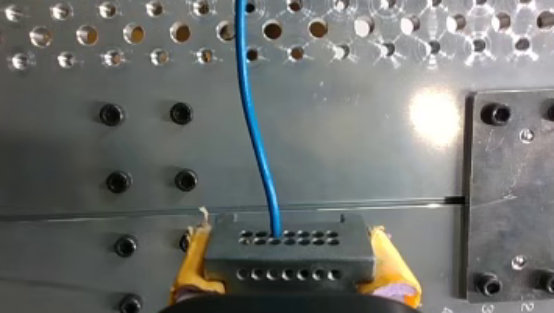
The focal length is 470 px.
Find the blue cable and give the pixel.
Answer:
(250, 114)

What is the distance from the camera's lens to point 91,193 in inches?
8.55

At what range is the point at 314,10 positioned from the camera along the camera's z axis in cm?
20.8

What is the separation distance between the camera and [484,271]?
22.1 cm

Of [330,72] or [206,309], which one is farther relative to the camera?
[330,72]

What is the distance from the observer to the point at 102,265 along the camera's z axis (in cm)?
22.2

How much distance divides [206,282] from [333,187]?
0.382 ft

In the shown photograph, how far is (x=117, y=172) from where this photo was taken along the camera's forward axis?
21.4 centimetres

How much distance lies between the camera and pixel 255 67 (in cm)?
21.1

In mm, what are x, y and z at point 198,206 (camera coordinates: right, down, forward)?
(-36, 23, 219)

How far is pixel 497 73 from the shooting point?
0.213m

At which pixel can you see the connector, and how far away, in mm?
(289, 251), 113 mm

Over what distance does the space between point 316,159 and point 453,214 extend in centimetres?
7.1

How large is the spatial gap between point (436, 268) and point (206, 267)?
14.9 cm

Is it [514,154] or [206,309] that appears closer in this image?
[206,309]

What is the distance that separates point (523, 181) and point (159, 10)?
0.591 ft

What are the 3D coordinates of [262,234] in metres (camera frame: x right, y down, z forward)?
(-0.004, 0.020, 0.121)

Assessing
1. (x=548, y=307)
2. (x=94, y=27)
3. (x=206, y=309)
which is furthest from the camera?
(x=548, y=307)

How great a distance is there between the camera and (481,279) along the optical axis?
22.1cm
